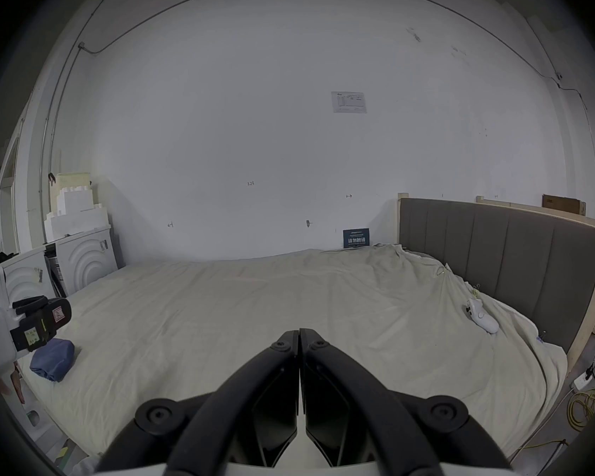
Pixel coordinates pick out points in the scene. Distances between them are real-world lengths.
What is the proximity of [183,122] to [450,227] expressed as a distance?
168.5cm

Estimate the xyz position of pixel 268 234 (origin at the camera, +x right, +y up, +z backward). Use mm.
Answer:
(-186, 24, -1279)

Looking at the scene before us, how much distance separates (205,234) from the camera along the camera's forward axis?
1.282m

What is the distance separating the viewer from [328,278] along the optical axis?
79.7cm

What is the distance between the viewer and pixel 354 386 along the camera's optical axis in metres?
0.054

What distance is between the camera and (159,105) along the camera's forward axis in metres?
1.084

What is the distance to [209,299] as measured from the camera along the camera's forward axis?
27.10 inches

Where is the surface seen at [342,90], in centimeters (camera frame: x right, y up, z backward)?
(28.8, 97.6, -108.0)

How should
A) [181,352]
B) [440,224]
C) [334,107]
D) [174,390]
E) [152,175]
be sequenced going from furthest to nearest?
[152,175] > [334,107] > [440,224] > [181,352] > [174,390]

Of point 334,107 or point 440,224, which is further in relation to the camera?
point 334,107

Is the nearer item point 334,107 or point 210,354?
point 210,354

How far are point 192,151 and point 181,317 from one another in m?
1.097

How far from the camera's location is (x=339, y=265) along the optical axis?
3.015 feet

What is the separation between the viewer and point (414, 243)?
3.138 feet

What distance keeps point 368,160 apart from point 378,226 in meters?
0.438

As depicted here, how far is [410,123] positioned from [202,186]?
4.874ft

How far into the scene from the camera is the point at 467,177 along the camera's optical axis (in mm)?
1169

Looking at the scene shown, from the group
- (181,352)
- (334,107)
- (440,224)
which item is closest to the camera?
(181,352)

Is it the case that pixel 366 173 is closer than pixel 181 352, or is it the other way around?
pixel 181 352

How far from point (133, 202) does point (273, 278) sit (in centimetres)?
134.0

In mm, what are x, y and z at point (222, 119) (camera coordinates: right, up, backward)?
(-501, 785, -1131)

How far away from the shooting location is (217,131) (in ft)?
3.764

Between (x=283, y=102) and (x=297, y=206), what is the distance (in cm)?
69.0
